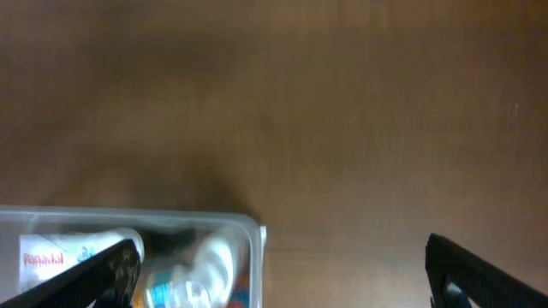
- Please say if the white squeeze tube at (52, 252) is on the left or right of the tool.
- left
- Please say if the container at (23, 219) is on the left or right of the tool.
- left
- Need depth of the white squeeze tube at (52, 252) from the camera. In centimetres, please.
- 29.3 cm
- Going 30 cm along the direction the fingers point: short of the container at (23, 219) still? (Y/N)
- N
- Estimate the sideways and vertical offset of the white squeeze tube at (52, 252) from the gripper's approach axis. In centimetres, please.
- 23.4 cm left; 14.7 cm down
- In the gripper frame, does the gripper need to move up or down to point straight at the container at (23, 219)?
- down
